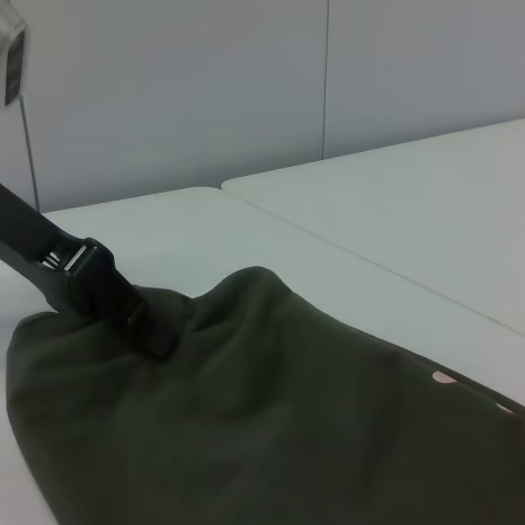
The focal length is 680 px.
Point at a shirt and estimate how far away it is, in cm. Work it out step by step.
Location: (299, 436)
Endpoints: (7, 396), (486, 396)
Span in the image = 486 - 7 = 479 px
Actual span ~ 28.0 cm
Depth = focal length * actual span / span in the image = 680 * 28.0 / 479 = 39.7 cm
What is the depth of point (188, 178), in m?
0.850
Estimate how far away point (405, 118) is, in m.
0.983
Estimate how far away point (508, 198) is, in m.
0.732
